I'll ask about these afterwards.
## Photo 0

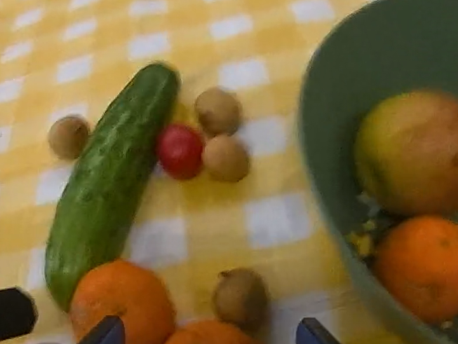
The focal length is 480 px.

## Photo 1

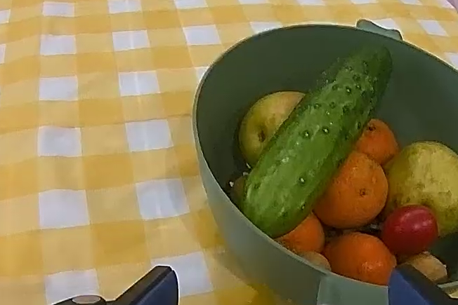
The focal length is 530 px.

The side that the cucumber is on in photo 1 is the right.
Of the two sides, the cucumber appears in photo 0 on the left.
